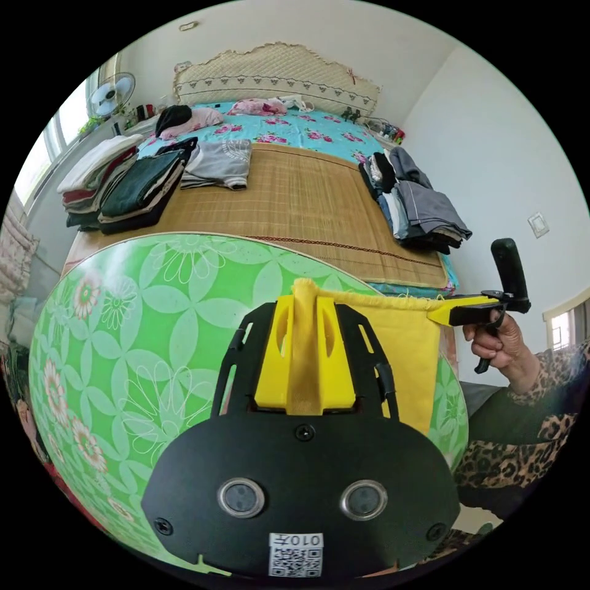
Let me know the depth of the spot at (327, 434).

1.8 inches

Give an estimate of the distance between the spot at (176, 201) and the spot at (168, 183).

3.6 inches

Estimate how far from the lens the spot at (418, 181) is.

23.0 inches

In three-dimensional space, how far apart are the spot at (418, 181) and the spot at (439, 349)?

32.6 inches

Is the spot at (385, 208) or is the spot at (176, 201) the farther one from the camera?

The spot at (385, 208)

